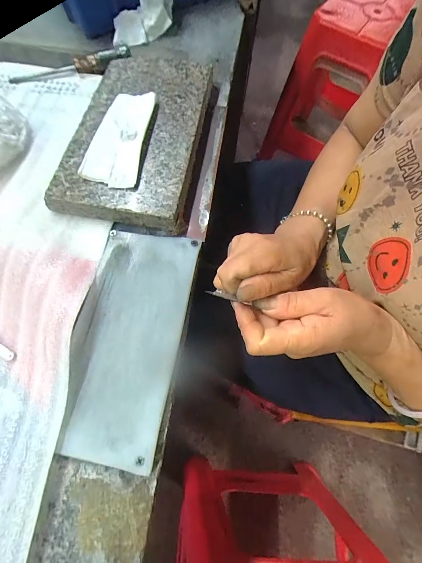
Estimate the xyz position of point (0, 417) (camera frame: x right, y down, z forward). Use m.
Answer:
(-0.168, 0.109, 0.220)

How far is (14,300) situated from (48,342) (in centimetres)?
5.7

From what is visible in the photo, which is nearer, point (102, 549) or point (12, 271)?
point (102, 549)

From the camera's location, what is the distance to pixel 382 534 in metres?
0.72

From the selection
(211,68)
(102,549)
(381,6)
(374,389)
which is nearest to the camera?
(102,549)

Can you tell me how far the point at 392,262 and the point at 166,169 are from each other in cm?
23.1

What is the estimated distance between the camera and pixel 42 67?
0.40 metres

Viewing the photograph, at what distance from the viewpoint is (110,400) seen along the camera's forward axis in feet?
0.72

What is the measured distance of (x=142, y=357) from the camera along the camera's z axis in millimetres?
233

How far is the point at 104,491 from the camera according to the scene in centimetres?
20.5

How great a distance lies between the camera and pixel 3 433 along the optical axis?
0.703ft

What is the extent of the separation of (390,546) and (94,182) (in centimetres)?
107.6

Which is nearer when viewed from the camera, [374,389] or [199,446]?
[374,389]

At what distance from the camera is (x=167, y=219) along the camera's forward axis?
0.27 m

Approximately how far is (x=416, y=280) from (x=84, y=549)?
0.31 meters

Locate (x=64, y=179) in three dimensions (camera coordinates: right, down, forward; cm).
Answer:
(-15.1, -10.5, 28.3)

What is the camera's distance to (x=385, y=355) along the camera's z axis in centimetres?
23.5

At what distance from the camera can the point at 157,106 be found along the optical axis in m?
0.32

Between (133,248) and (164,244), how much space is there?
0.03 meters

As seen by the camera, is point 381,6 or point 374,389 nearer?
point 374,389

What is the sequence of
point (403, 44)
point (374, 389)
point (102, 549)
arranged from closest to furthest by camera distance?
point (102, 549) → point (403, 44) → point (374, 389)

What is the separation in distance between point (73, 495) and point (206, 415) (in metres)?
0.66

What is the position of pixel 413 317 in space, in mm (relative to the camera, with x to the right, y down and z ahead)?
(158, 28, 214)
